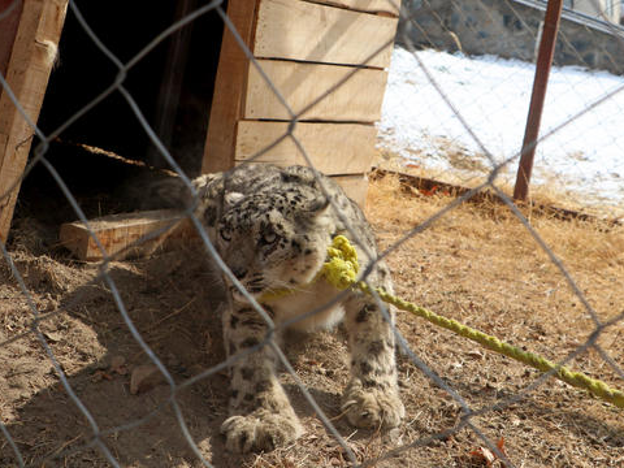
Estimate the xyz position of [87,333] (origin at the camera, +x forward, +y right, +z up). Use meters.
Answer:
(3.13, -0.99, -0.44)

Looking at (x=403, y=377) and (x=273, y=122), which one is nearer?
(x=403, y=377)

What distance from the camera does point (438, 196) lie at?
20.0 feet

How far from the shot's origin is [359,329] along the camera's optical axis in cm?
303

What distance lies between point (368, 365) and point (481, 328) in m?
1.02

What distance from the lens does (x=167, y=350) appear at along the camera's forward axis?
10.5 ft

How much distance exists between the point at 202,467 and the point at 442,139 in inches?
276

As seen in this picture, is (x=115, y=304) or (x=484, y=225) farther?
(x=484, y=225)

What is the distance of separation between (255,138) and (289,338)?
1223mm

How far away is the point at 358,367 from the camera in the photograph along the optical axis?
2.93m

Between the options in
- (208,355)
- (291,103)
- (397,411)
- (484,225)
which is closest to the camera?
(397,411)

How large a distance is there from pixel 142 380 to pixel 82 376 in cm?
26

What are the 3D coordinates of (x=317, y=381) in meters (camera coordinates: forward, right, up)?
(3.09, 0.03, -0.66)

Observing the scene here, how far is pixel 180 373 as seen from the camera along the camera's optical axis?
3.06m

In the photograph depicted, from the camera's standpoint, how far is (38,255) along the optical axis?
3625mm

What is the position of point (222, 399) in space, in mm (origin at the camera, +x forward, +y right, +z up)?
(2898, -369, -690)

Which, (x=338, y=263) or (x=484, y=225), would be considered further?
(x=484, y=225)

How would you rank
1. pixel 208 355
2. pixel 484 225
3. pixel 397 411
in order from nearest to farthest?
pixel 397 411 < pixel 208 355 < pixel 484 225

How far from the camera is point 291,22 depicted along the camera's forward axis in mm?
3876

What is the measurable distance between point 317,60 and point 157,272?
154 cm

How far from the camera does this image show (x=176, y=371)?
306 centimetres

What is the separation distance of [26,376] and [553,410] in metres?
2.15

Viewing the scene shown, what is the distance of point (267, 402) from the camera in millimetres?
2720
